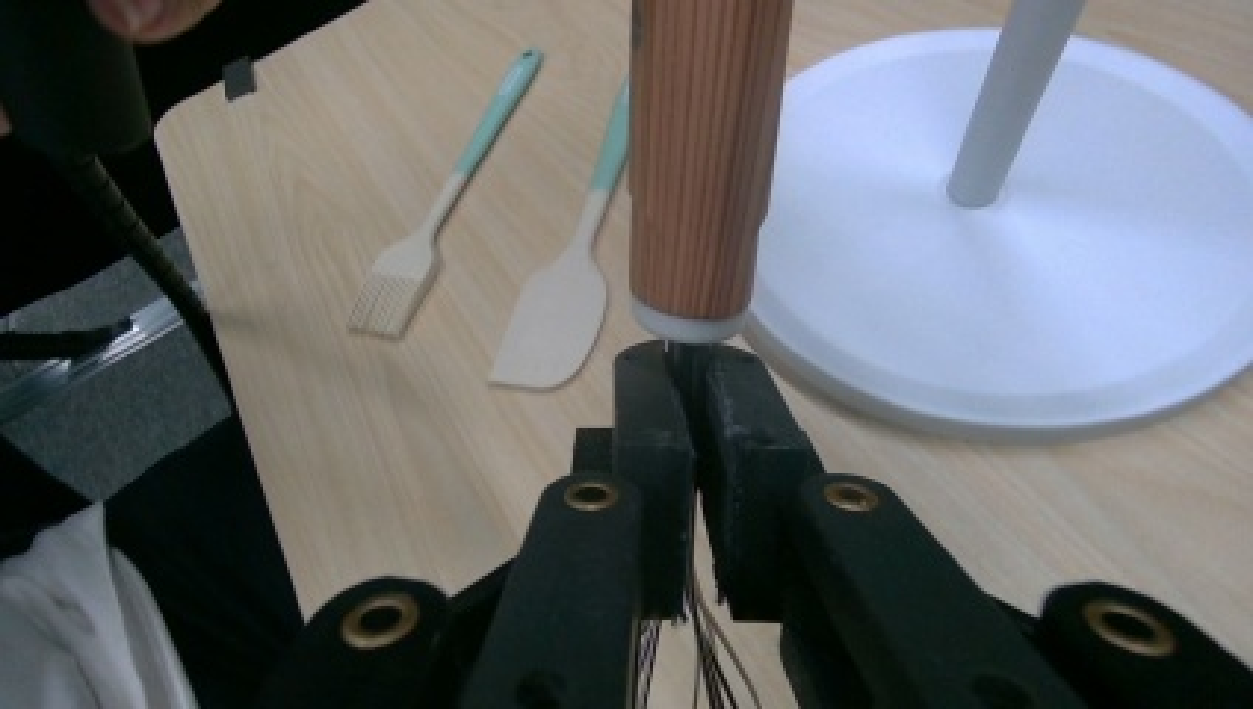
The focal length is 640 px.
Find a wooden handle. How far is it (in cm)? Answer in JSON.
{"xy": [710, 42], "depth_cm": 7.3}
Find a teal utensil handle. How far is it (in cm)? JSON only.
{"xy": [515, 84], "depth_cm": 36.1}
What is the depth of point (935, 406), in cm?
21.1
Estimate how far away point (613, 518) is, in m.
0.065
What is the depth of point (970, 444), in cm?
21.4
